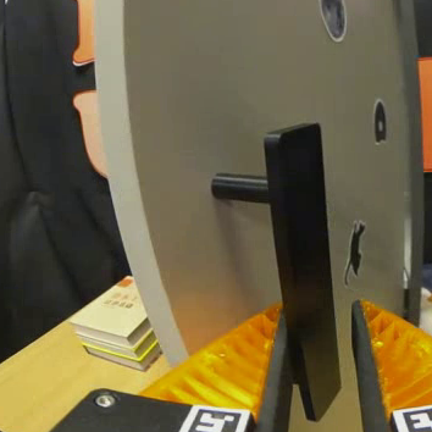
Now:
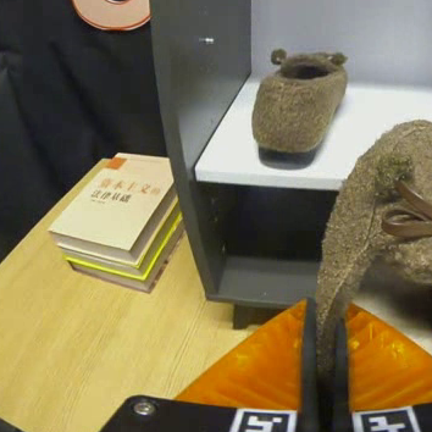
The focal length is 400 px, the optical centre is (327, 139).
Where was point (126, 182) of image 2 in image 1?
[131, 295]
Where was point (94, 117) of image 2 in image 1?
[112, 250]
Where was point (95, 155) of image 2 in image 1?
[114, 279]
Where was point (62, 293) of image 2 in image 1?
[76, 367]
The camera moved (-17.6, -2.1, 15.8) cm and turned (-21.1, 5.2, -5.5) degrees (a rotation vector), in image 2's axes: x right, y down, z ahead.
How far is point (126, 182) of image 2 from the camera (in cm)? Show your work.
Match in image 1: (131, 295)
Lens distortion: too large to triangulate
Depth by eye ≈ 56.3 cm
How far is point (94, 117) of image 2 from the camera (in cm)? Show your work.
Match in image 1: (112, 250)
Lens distortion: too large to triangulate
Depth by eye ≈ 75.8 cm
